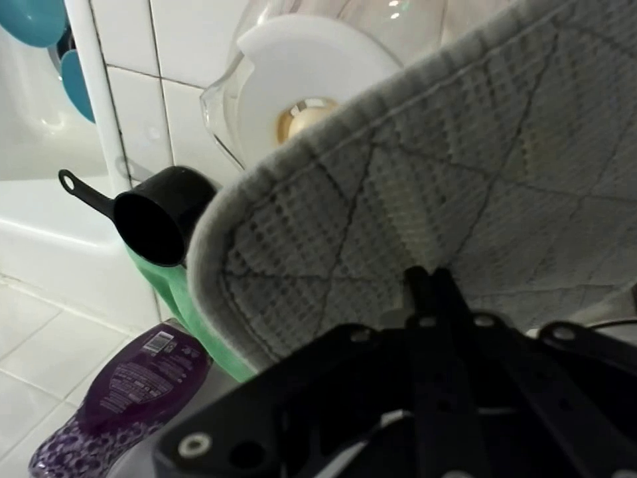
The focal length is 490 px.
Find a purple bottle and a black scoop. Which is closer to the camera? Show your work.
Purple bottle: pixel (141, 385), depth ~ 50.2 cm
Black scoop: pixel (158, 215), depth ~ 44.0 cm
Depths: 44.0 < 50.2
Closer: black scoop
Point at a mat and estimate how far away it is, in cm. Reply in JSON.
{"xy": [447, 172], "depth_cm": 14.1}
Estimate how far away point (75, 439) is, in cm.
45.5
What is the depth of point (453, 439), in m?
0.078
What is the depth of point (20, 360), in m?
0.586
